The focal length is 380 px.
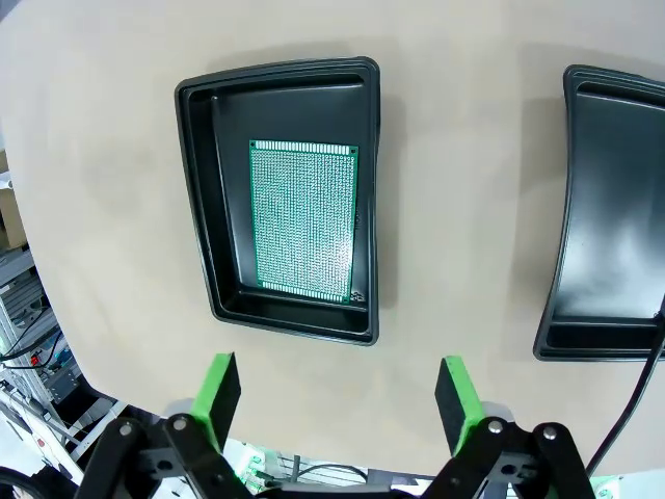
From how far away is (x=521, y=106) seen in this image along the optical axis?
195mm

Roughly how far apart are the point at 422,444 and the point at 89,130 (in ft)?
1.485

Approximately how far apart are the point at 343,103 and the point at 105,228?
27.7 cm

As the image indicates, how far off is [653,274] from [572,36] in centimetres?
17.7

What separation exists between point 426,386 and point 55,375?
163.9 centimetres

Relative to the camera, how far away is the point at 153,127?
0.898 ft

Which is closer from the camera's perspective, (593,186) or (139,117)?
(593,186)

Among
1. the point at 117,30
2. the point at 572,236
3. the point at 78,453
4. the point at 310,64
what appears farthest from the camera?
the point at 78,453

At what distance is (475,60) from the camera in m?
0.192

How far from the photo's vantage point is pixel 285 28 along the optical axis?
215 millimetres

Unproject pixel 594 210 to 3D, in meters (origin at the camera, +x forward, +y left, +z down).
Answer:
(0.201, -0.173, -0.032)

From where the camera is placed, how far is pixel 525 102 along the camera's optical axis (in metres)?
0.193

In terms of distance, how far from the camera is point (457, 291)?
25.7cm

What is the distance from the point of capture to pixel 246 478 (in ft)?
2.010

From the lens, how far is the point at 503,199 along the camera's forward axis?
222 millimetres

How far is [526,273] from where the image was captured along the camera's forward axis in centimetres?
23.7

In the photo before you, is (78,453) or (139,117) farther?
(78,453)

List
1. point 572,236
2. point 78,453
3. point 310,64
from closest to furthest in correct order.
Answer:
point 310,64 → point 572,236 → point 78,453

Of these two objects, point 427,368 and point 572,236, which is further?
point 427,368

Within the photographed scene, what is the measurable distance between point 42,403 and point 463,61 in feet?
5.697

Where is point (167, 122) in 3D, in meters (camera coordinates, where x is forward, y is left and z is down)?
(0.268, 0.133, -0.111)

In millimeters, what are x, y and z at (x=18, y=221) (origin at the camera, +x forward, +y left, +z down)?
(1105, 1259, -148)

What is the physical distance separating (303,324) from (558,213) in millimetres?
199
